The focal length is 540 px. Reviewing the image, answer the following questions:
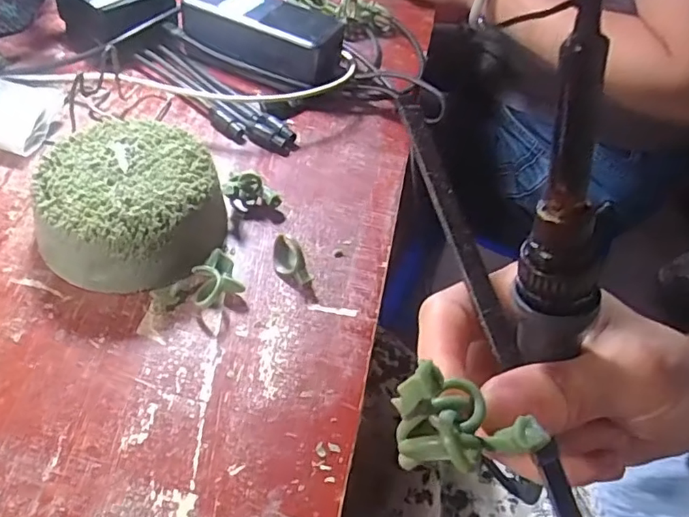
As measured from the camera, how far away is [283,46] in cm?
41.8

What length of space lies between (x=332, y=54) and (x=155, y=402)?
12.08 inches

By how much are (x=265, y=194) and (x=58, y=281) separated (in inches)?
5.35

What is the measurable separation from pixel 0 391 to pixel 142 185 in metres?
0.126

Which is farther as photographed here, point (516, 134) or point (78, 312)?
point (516, 134)

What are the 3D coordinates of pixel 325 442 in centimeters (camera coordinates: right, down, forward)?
(-1.0, 8.8, 25.9)

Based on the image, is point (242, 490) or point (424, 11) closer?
point (242, 490)

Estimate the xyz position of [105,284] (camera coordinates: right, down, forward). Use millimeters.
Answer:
(-133, 14, 290)

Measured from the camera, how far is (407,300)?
0.544 metres

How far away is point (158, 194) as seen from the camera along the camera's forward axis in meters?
0.288

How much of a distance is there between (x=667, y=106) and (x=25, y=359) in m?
0.538

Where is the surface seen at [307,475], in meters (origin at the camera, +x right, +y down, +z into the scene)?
(-0.018, 0.099, 0.248)

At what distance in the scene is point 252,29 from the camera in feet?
1.384

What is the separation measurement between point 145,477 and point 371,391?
237 mm

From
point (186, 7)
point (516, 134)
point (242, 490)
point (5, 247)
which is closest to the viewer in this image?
point (242, 490)

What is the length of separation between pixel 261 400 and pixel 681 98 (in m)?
0.455

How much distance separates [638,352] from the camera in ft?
0.566

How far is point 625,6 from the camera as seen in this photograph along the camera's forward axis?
1.768 feet

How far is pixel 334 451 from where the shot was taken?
25.6 centimetres

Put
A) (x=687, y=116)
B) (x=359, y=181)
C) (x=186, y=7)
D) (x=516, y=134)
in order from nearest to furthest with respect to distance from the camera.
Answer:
(x=359, y=181), (x=186, y=7), (x=687, y=116), (x=516, y=134)

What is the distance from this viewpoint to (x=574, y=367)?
16.5 centimetres

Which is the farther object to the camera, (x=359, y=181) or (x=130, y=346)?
(x=359, y=181)

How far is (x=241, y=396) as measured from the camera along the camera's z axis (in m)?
0.268
